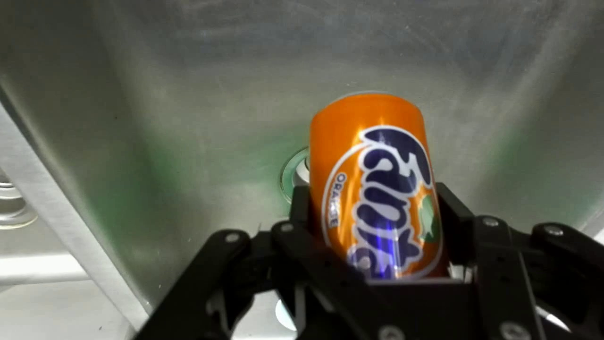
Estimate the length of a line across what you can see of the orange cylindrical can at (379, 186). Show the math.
True size ≈ 5.1 cm
Opposite edges: (311, 197), (433, 179)
Apparent size = √((433 − 311)² + (197 − 179)²) = 123 px
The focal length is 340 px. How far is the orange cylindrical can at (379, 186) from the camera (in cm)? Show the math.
Depth = focal length × true size / apparent size = 340 × 5.1 / 123 = 14.1 cm
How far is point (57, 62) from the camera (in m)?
0.179
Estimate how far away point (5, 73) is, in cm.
15.0
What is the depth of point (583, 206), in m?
0.267
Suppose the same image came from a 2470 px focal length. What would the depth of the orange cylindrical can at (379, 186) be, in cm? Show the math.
Depth = focal length × true size / apparent size = 2470 × 5.1 / 123 = 102.4 cm
